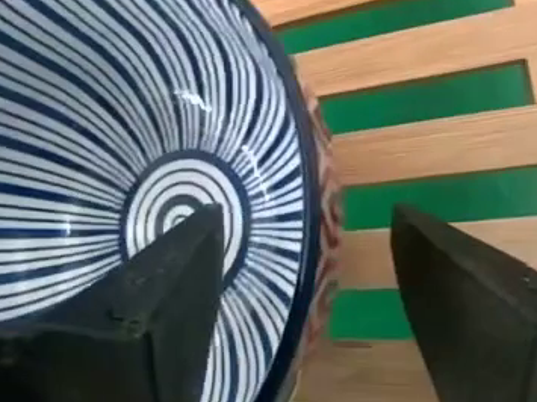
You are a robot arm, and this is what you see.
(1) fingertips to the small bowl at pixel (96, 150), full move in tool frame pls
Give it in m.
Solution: Left: 0.059 m, then up: 0.004 m, then forward: 0.036 m
